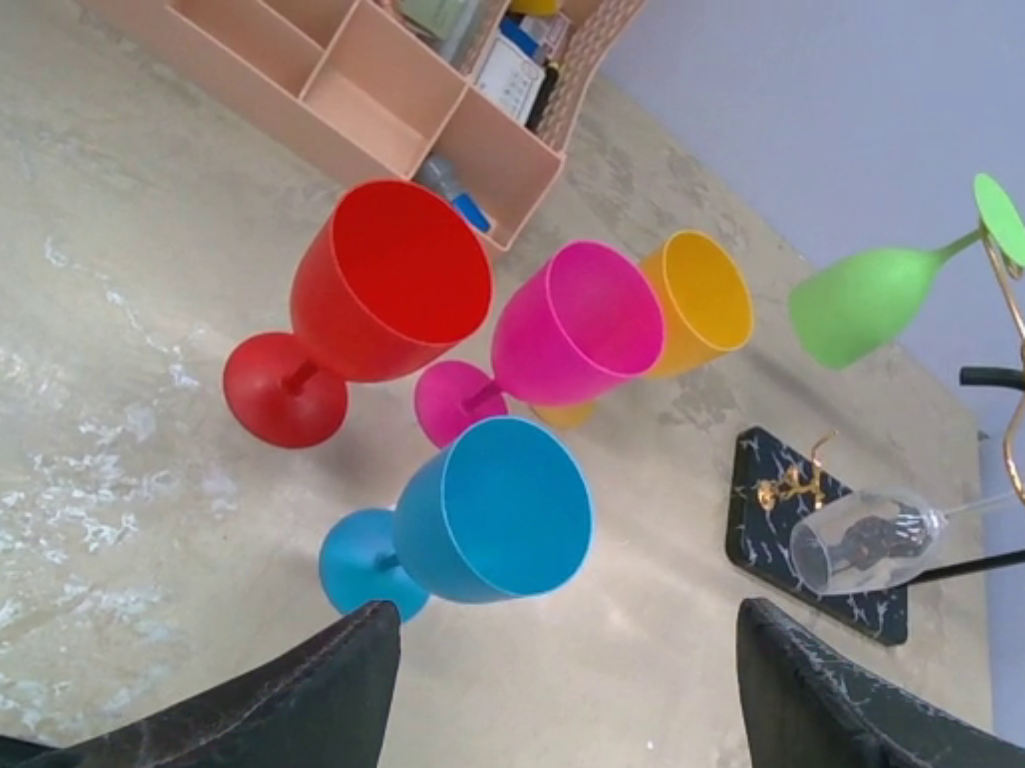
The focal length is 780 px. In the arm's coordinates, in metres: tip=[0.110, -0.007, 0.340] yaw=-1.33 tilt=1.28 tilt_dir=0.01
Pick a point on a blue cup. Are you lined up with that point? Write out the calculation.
Blue cup: pixel (491, 523)
Spot straight below the gripper: (180, 721)
Error right in the image ≈ 0.115 m
Error up in the image ≈ 0.104 m
Image right, in the arm's axes = (cos(yaw), sin(yaw)) = (cos(-1.33), sin(-1.33)) = (0.238, -0.971)
Image up, in the arm's axes = (-sin(yaw), cos(yaw)) = (0.971, 0.238)
Move = error right × image right + error up × image up = 0.115 × (0.238, -0.971) + 0.104 × (0.971, 0.238) = (0.128, -0.087) m
New position = tip + move = (0.110, -0.007) + (0.128, -0.087) = (0.238, -0.094) m
Length of the move = √(0.128² + (-0.087)²) = 0.155 m
Lined up (within 0.02 m)? 0.155 ≥ 0.02, so no
